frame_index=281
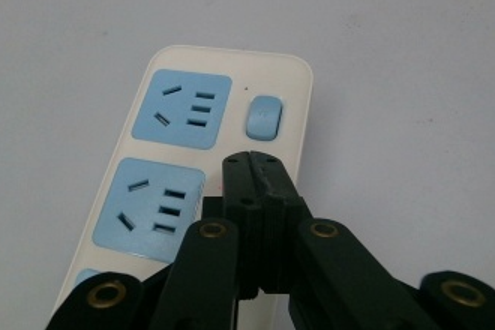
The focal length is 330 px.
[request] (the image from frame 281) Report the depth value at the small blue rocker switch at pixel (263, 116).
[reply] 12 cm
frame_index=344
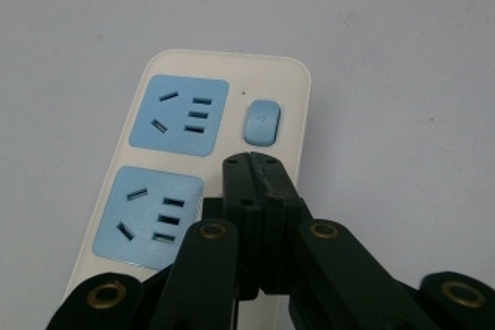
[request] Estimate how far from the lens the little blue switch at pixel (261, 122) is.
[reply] 12 cm
